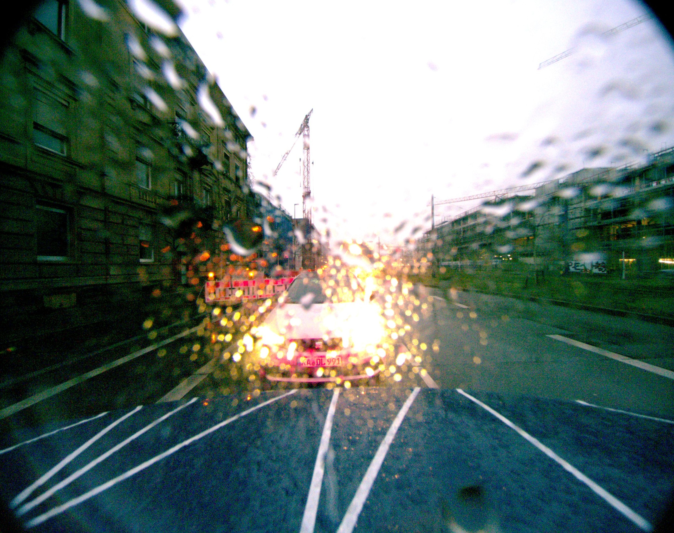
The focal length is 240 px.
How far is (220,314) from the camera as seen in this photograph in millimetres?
10330

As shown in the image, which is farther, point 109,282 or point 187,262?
point 187,262

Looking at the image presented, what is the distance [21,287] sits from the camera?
277 inches

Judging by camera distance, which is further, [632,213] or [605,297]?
[632,213]

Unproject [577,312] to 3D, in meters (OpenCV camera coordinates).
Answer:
(7.20, 1.30, 7.11)

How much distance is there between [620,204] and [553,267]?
1441 centimetres

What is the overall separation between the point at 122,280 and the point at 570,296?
1979 cm

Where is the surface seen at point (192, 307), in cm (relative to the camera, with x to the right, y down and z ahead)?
(-604, 159, 980)

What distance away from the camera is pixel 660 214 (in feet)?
108

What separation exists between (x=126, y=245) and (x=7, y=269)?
3.79 m

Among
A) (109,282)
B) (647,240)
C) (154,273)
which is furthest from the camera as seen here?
(647,240)

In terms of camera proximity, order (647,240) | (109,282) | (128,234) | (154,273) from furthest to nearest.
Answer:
(647,240) → (154,273) → (128,234) → (109,282)

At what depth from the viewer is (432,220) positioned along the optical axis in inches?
1081

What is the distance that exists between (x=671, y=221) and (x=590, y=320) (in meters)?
54.6

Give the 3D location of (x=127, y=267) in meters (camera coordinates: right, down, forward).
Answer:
(-9.32, -0.06, 10.46)

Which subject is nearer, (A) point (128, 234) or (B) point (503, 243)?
(A) point (128, 234)

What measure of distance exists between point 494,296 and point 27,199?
55.9 feet

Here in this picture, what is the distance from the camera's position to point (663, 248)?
1479 inches

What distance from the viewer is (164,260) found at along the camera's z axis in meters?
12.6

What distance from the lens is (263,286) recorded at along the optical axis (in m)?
11.3

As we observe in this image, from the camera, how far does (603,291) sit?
13.4 metres

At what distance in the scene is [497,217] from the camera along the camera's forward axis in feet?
222

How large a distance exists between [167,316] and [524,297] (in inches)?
546
